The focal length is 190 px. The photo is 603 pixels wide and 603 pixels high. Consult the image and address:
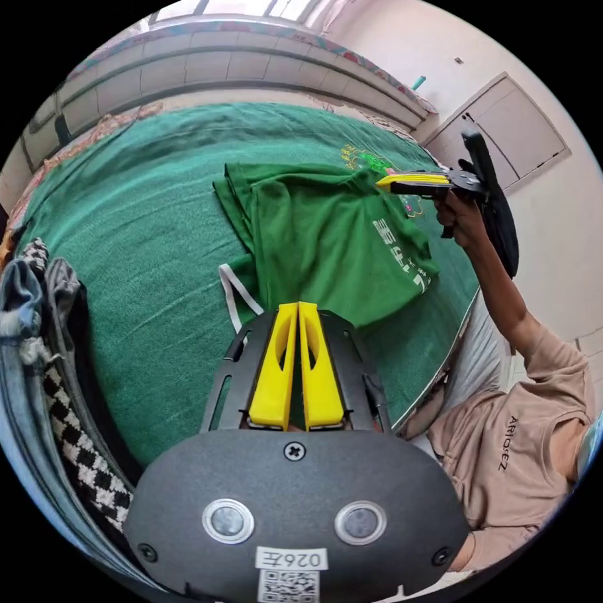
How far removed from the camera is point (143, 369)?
144 millimetres

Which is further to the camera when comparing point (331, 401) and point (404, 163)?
point (404, 163)

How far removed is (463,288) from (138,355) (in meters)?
0.69

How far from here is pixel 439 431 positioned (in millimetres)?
354

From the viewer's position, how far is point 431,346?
289mm

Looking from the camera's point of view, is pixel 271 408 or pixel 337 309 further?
pixel 337 309

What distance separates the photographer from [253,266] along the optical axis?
0.685 ft

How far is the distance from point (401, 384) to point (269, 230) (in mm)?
286

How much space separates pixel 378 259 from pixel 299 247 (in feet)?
0.43

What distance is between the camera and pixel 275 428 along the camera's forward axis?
0.195 feet

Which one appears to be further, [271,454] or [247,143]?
[247,143]

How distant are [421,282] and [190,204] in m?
0.39

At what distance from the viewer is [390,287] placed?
0.26 meters

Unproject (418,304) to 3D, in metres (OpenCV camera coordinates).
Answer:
(0.216, 0.003, 0.304)

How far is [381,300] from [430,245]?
0.30 meters

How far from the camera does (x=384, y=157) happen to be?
46.5 cm

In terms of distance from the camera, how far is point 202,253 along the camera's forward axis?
0.655 feet

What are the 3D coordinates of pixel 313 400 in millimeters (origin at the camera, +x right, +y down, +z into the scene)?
(5, 39, 67)

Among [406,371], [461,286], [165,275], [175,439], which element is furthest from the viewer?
[461,286]

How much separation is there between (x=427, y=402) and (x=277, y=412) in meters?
0.64

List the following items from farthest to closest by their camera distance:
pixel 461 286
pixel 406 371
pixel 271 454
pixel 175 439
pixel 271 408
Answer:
pixel 461 286, pixel 406 371, pixel 175 439, pixel 271 408, pixel 271 454

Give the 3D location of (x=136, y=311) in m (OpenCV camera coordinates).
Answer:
(-0.182, 0.009, 0.156)

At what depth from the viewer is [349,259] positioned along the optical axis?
24.7 centimetres
